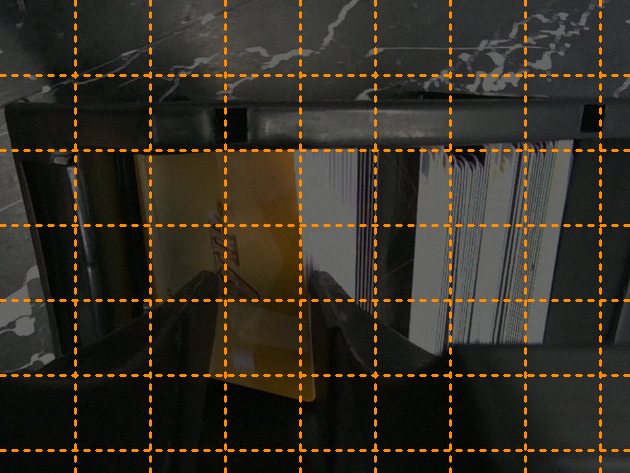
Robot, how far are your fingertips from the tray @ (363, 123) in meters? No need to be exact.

0.07

